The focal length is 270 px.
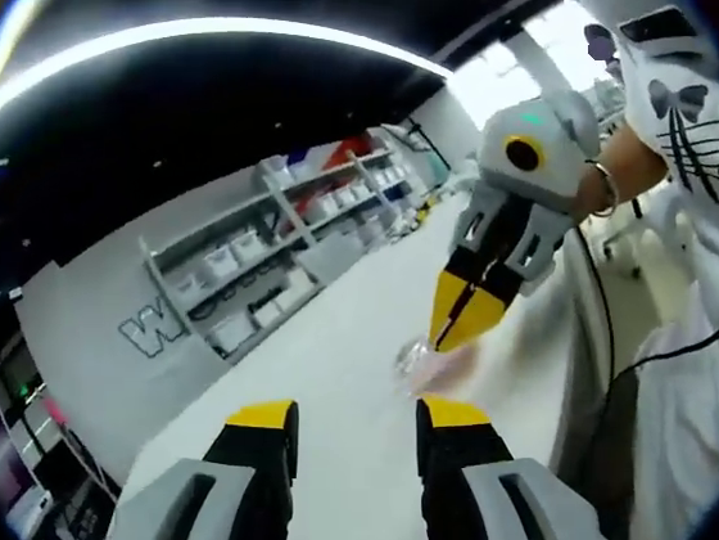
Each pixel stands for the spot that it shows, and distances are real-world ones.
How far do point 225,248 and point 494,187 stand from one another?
2482 millimetres

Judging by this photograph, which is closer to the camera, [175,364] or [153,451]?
[153,451]

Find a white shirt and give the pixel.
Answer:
(701, 229)

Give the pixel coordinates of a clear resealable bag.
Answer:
[425,364]

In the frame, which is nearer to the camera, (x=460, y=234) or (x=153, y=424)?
(x=460, y=234)

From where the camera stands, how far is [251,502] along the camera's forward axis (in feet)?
0.146

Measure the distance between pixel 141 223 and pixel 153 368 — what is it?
1617mm

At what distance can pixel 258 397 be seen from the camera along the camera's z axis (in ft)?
1.526

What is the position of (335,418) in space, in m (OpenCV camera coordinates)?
(-0.024, 0.152, 0.250)

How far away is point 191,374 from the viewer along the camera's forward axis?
1224 millimetres

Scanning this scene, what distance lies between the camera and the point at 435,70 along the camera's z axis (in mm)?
3349

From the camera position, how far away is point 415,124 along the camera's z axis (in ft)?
6.911

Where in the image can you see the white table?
(325, 360)

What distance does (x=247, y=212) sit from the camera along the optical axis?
281.2 centimetres

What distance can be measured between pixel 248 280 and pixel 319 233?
1.125 meters

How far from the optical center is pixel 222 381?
0.954 meters

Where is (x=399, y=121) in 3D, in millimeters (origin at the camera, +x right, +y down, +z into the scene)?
(931, -3406, 5558)

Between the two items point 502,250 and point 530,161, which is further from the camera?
point 502,250

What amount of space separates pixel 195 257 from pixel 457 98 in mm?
5206

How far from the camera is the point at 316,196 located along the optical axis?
3848 millimetres
